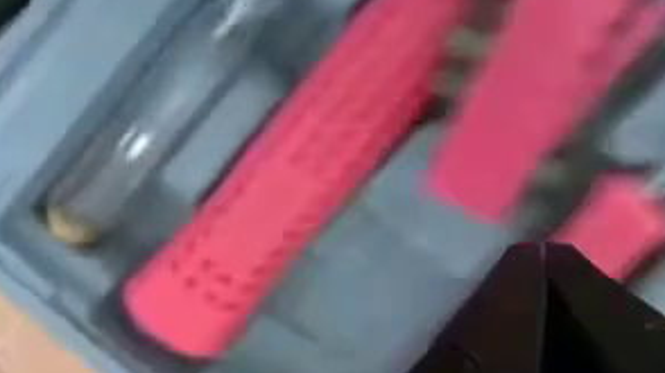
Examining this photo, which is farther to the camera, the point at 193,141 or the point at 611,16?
the point at 193,141

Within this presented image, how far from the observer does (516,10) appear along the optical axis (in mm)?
137

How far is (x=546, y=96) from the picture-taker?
0.14m

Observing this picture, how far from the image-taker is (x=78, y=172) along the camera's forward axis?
6.52 inches

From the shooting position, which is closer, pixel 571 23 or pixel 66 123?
pixel 571 23

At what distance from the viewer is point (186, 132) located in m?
0.16

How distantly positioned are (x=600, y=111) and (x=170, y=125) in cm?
9.0

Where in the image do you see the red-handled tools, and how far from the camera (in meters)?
(333,166), 0.154 meters

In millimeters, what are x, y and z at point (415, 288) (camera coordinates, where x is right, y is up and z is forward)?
(19, -22, 163)

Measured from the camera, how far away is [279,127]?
15.2 cm

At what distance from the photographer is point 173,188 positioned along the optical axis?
0.17m

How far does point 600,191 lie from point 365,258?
0.05 meters

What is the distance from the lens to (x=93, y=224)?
16.9 cm

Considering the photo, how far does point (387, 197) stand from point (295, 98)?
0.095 ft

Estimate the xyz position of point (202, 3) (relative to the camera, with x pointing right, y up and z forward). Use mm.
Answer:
(-25, 37, 154)

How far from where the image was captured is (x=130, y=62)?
15.8cm

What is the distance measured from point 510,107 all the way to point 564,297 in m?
0.07

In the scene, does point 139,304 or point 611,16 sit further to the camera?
point 139,304
